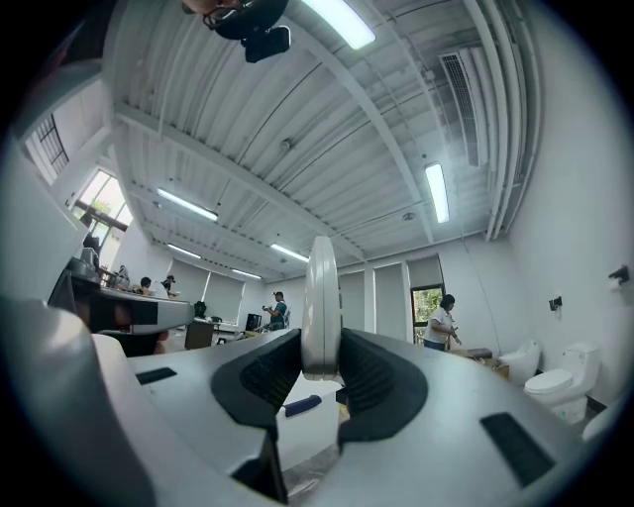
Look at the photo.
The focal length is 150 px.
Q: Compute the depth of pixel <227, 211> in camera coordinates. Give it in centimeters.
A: Approx. 294.8 cm.
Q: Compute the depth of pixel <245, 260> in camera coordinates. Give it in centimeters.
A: Approx. 579.4 cm.
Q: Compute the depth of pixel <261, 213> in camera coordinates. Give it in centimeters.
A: Approx. 298.4 cm.
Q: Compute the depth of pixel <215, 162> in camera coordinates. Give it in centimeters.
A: Approx. 166.6 cm.
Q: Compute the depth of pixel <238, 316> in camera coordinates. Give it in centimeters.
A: Approx. 611.8 cm.
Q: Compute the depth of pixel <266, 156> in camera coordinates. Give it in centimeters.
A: Approx. 182.2 cm.
